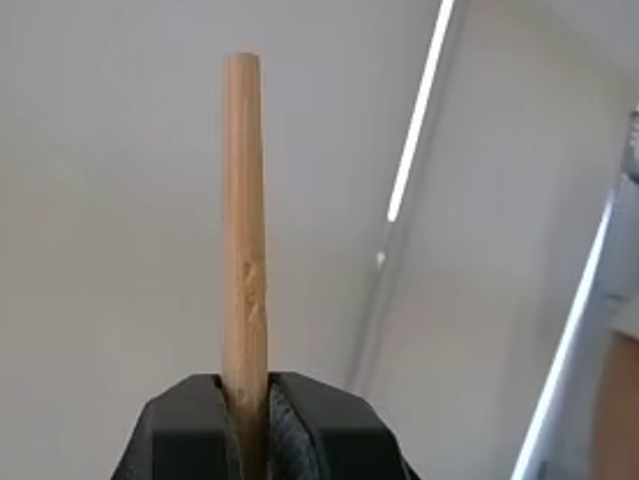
Depth to the spot at x=206, y=402, please. In inches, please. Answer: ~3.3 inches
How far does the spot at x=321, y=398 lie from the point of view of this shot in inches? Answer: ~3.4 inches
For the log: distance between the spot at x=340, y=467 and the spot at x=321, y=398 in inches? Answer: ~0.5 inches
Is the spot at x=254, y=86 nearer the camera than the spot at x=384, y=444, or is it the reverse? Answer: the spot at x=384, y=444
